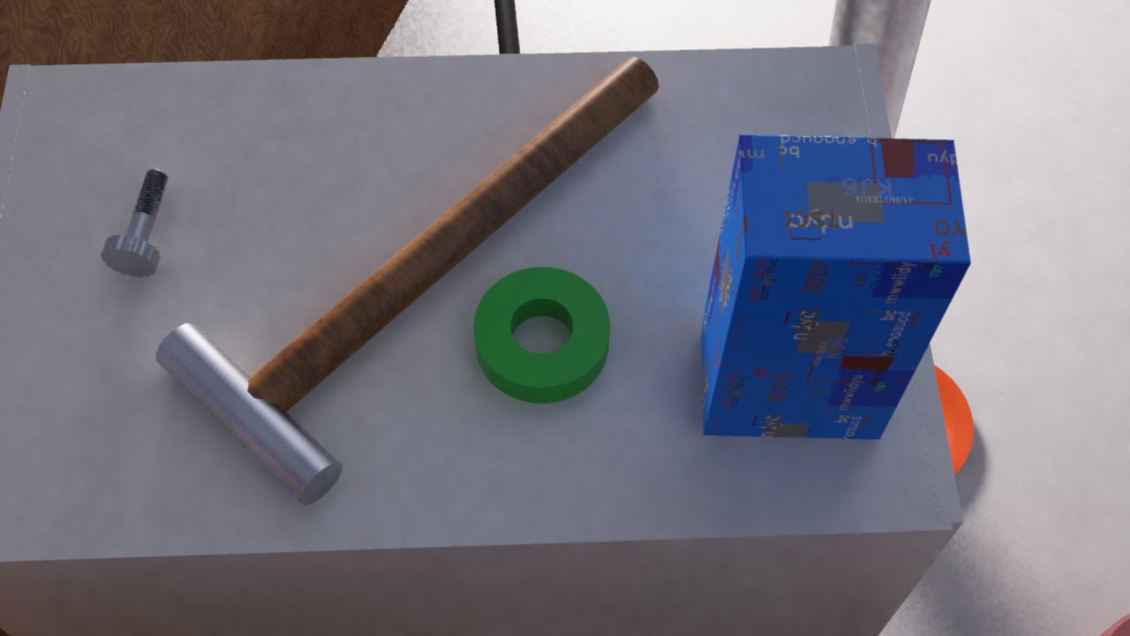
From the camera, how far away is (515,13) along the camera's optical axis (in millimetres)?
1411

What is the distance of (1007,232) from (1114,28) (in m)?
0.323

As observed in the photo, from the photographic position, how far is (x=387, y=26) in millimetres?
1840

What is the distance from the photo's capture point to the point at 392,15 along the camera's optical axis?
1.845m

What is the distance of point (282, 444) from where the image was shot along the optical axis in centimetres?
65.8

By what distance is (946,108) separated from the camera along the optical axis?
152.0cm

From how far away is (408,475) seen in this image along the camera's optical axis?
67.9 cm

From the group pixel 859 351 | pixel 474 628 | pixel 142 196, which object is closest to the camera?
pixel 859 351

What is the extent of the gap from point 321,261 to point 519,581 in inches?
7.90

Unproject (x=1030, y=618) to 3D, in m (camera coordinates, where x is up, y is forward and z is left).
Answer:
(-0.273, 1.244, -0.422)

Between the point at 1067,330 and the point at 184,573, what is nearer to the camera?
the point at 184,573

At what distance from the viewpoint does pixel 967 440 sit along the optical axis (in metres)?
1.312

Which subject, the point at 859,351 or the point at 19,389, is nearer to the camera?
the point at 859,351

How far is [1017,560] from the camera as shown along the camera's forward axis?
1.270 m

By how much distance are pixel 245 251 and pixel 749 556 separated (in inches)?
12.29

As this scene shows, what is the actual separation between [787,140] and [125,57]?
0.854 metres

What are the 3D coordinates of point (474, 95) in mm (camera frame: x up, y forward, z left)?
(128, 793, 52)
